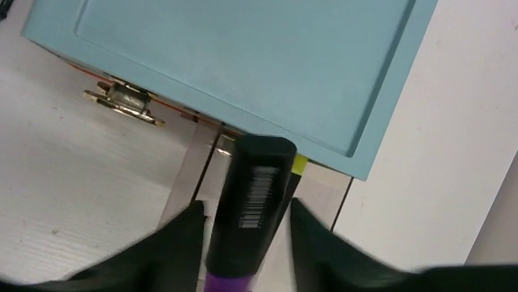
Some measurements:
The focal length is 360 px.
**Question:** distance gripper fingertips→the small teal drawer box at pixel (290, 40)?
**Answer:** 3.0 in

